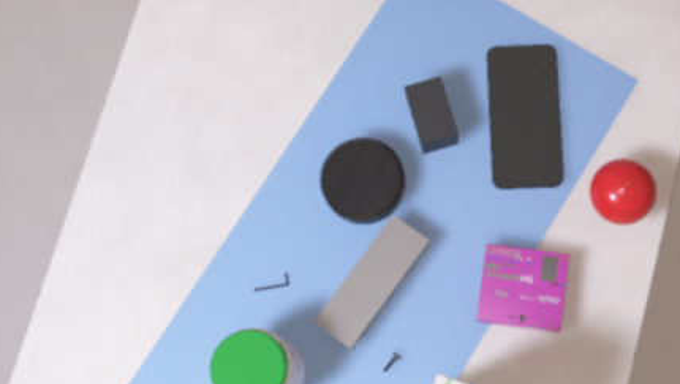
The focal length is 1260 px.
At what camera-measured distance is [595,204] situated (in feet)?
4.02

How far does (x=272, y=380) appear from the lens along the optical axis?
1.15 metres

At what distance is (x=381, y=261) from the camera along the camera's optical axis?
4.075 feet

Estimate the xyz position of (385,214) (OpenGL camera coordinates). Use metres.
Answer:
(0.045, -0.022, -1.256)

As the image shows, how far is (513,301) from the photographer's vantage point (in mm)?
1224

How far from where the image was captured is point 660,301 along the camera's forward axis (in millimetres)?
2095

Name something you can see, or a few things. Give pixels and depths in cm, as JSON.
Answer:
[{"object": "box", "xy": [432, 114], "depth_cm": 125.1}, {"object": "jar", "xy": [256, 372], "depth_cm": 115.5}, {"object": "can", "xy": [362, 180], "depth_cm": 125.7}, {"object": "phone", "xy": [524, 117], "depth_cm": 128.0}]

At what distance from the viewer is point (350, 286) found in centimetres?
124.1

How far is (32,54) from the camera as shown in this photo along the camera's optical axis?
2.30m

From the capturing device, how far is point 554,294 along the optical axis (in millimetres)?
1221

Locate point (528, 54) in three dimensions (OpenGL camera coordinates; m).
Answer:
(0.196, 0.143, -1.293)

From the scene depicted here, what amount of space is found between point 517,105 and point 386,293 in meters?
0.24
